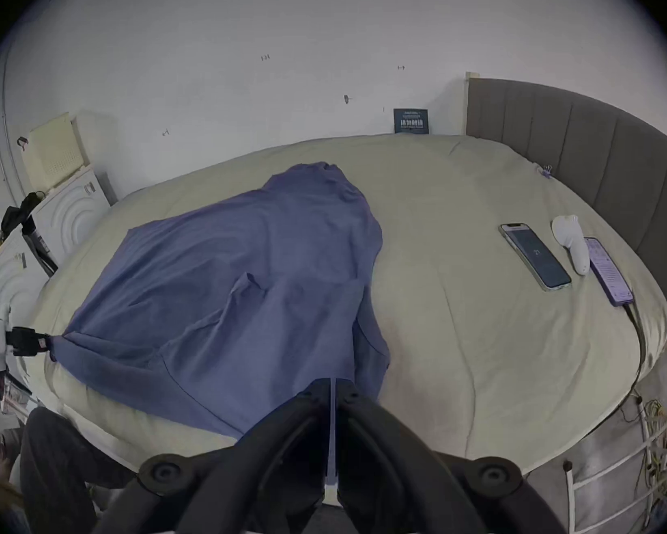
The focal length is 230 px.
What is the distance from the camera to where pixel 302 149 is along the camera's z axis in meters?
0.834

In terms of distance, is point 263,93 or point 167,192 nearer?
point 167,192

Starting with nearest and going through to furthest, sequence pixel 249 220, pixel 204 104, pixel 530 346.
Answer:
pixel 530 346 < pixel 249 220 < pixel 204 104

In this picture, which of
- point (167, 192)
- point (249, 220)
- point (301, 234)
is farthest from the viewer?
point (167, 192)

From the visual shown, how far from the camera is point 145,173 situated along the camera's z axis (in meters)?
1.038

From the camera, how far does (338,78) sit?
0.840 m

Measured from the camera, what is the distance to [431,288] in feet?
0.841

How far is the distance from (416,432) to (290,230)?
12.27 inches

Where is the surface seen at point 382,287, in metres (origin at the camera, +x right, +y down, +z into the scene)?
(0.058, 0.024, 0.268)

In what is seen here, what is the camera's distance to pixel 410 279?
0.270 meters

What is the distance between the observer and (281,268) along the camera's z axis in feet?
0.952

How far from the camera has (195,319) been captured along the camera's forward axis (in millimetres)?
242

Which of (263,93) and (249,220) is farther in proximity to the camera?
(263,93)

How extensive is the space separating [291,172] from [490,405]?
1.709ft

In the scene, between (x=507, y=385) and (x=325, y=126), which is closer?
(x=507, y=385)

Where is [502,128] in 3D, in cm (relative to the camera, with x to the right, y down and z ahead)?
(62.5, -53.2, 61.0)

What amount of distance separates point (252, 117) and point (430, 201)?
997mm

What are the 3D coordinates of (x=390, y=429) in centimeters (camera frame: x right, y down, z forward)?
(1.9, 5.4, 6.3)

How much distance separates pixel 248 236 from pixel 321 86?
3.076 ft

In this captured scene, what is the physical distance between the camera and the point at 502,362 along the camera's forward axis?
0.580ft

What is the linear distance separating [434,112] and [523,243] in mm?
1000

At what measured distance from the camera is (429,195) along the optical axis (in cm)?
40.6

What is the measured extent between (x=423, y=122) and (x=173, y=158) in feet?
4.465
